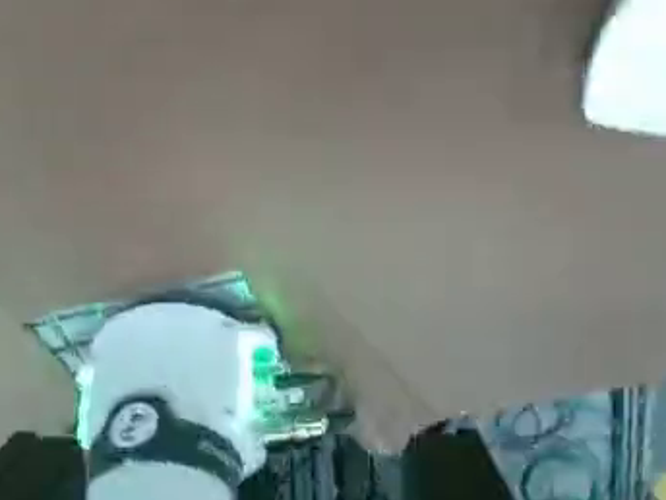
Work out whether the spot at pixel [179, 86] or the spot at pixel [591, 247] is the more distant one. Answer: spot at pixel [591, 247]
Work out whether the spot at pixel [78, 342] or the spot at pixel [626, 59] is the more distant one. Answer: spot at pixel [78, 342]
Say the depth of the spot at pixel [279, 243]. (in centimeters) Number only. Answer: 59.7
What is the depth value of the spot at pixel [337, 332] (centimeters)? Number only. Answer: 68.5
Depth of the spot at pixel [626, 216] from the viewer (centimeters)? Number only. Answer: 60.3
